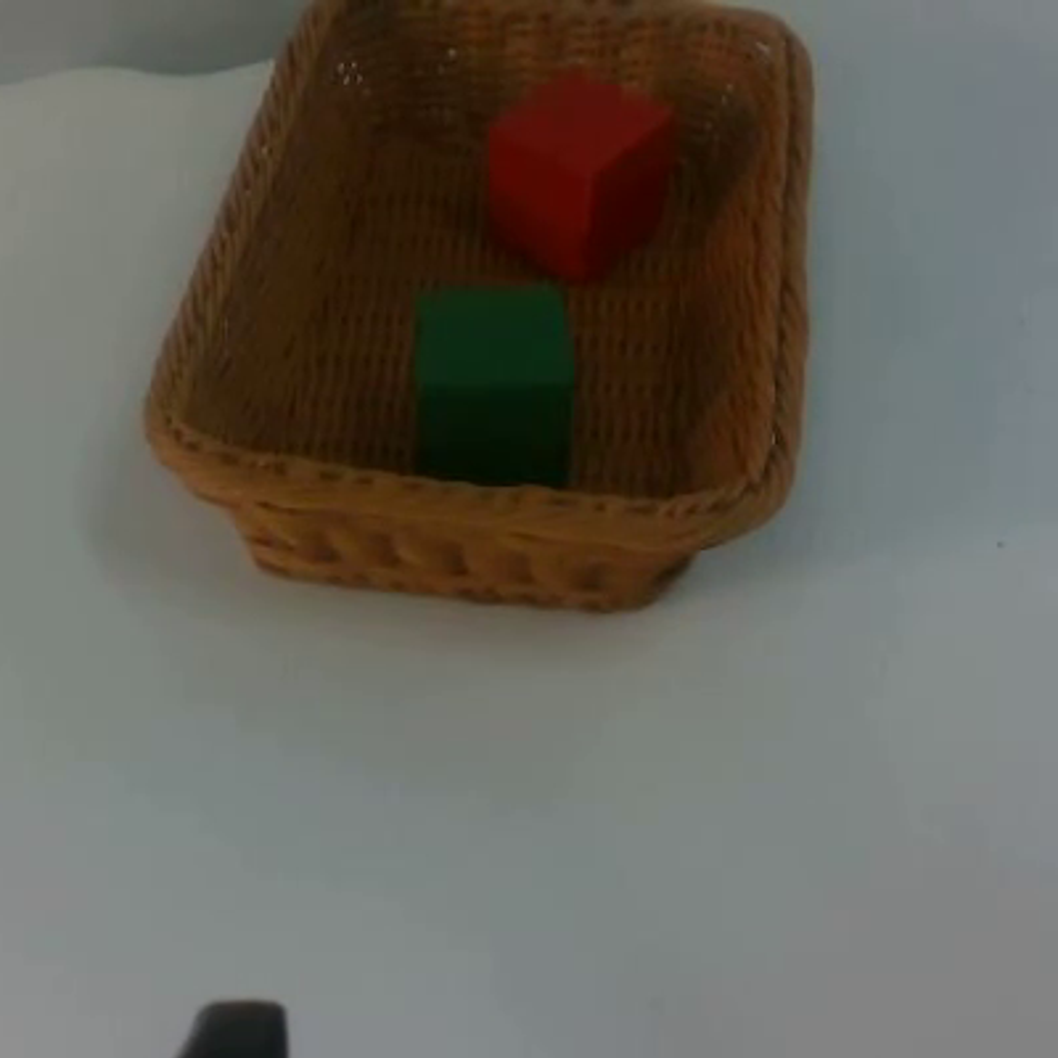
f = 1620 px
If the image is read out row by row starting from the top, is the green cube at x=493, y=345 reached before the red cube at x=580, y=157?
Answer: No.
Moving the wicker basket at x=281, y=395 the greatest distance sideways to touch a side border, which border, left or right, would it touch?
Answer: Right.
